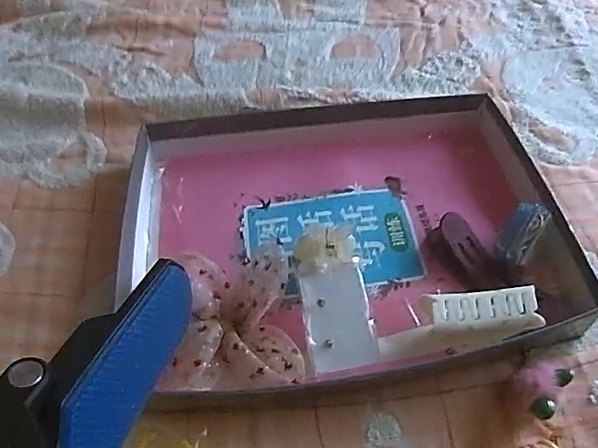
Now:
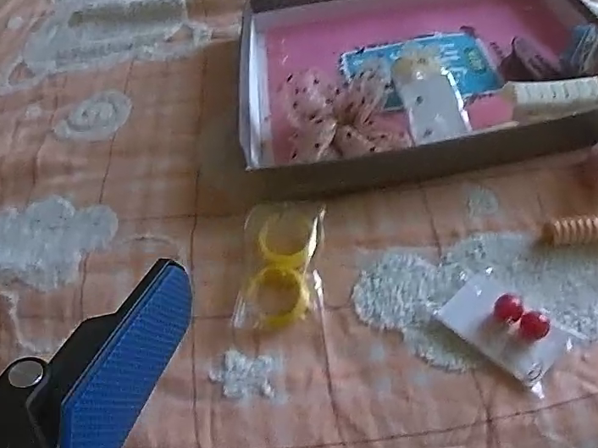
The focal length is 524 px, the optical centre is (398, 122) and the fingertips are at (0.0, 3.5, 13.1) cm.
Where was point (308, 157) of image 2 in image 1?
[188, 376]
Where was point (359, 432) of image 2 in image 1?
out of view
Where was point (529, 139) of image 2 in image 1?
[443, 366]
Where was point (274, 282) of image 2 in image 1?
out of view
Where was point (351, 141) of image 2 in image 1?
[238, 354]
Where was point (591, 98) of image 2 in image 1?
[522, 318]
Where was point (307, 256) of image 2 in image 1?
out of view
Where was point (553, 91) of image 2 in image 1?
[478, 307]
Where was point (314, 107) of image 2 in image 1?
[199, 304]
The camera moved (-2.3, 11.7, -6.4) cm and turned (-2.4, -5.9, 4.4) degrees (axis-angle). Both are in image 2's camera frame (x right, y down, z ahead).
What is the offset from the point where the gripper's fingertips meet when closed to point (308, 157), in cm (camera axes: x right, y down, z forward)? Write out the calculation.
In image 1: (188, 376)
Lens distortion: too large to triangulate
Estimated depth ≈ 33.6 cm
Right of the camera = (x − centre x) × depth / focal length = (308 − 398) × 33.6 / 524 = -5.8 cm
Down from the camera = (y − centre y) × depth / focal length = (157 − 122) × 33.6 / 524 = 2.2 cm
From the fingertips = (right, down, depth) − fingertips = (-5.8, 2.2, 33.6) − (0.0, 3.5, 13.1) = (-5.8, -1.3, 20.5) cm
Would the fingertips close on that exact spot? no
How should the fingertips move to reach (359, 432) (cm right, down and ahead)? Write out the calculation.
In image 1: out of view, so can't triangulate
Estimated depth ≈ 23.6 cm
Right of the camera ≈ -2.0 cm
Down from the camera ≈ 16.0 cm
From the fingertips = (right, down, depth) − fingertips = (-2.0, 16.0, 23.6) − (0.0, 3.5, 13.1) = (-2.0, 12.5, 10.5) cm
Would the fingertips close on that exact spot? no
